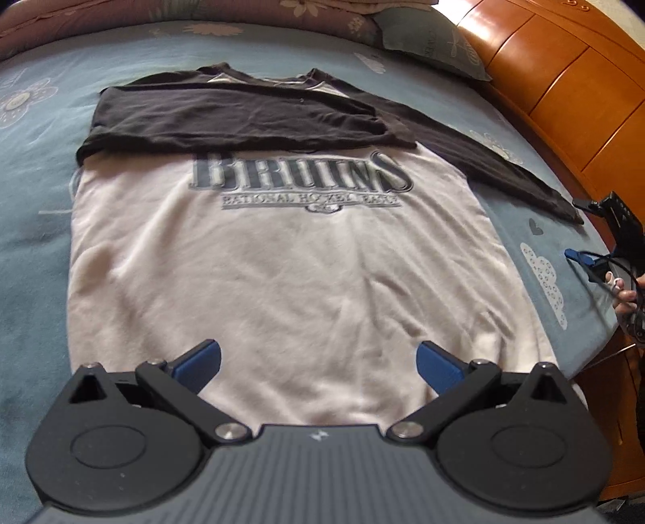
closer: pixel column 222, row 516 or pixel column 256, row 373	pixel column 222, row 516
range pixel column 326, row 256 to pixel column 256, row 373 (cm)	10.6
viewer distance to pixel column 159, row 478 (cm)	4.1
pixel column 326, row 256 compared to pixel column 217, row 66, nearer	pixel column 326, row 256
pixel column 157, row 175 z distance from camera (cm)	22.8
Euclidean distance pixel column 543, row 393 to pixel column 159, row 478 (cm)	10.9
